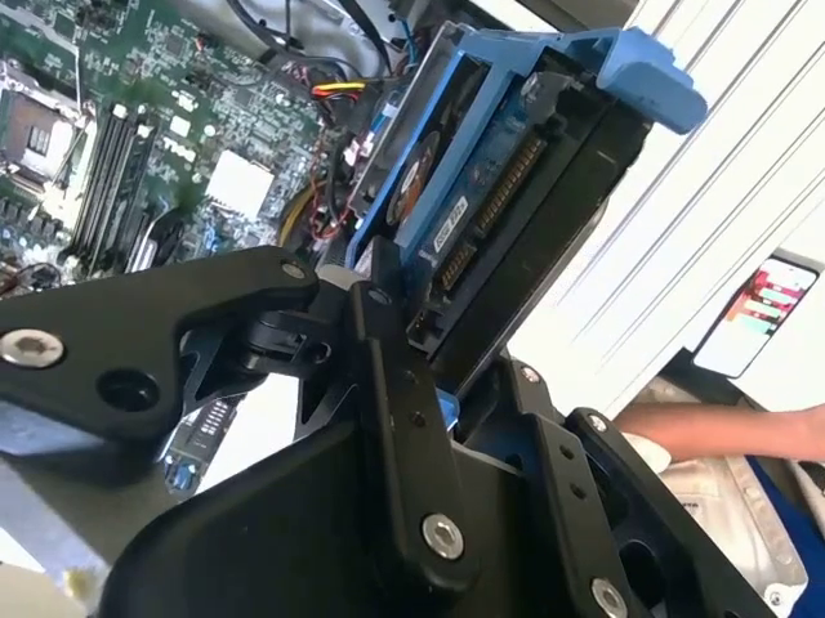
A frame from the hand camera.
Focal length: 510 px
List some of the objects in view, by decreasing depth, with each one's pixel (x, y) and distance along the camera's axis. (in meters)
smartphone: [759, 308]; 0.609 m
green computer motherboard: [232, 142]; 0.409 m

